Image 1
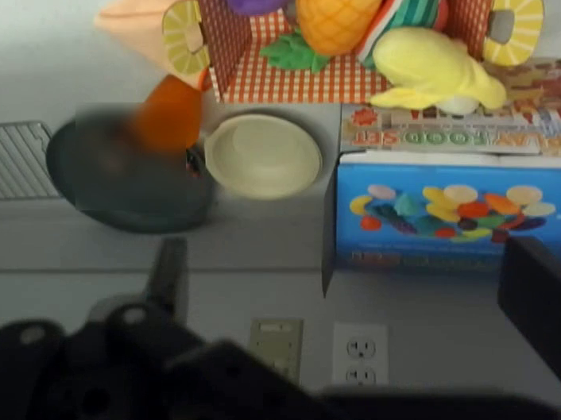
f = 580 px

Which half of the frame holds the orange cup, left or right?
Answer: left
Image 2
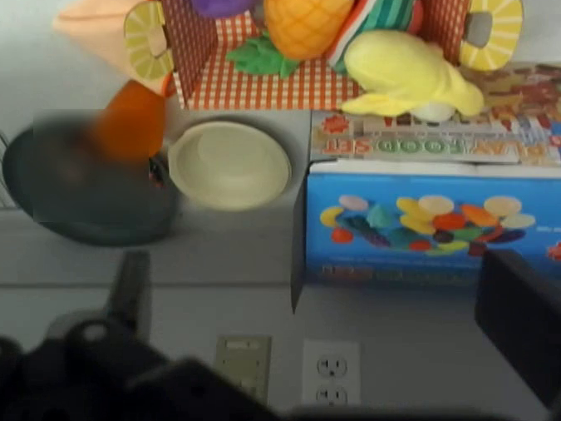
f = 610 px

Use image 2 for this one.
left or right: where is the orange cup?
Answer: left
